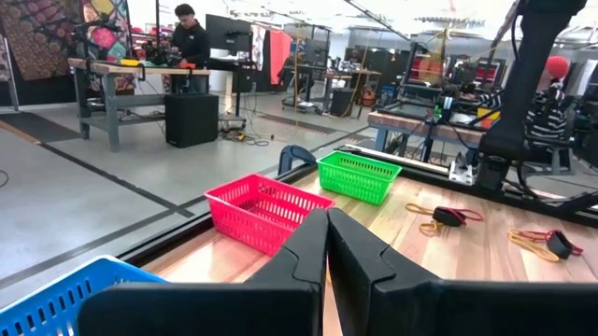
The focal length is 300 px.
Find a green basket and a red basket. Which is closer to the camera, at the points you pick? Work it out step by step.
Green basket: at (358, 176), depth ≈ 56.9 cm
Red basket: at (268, 204), depth ≈ 48.3 cm
Compare the depths: 48.3 < 56.9
Answer: red basket
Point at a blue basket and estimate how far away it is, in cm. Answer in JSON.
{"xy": [42, 314], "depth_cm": 22.5}
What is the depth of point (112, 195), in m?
2.248
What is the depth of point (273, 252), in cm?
38.1
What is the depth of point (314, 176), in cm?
67.5
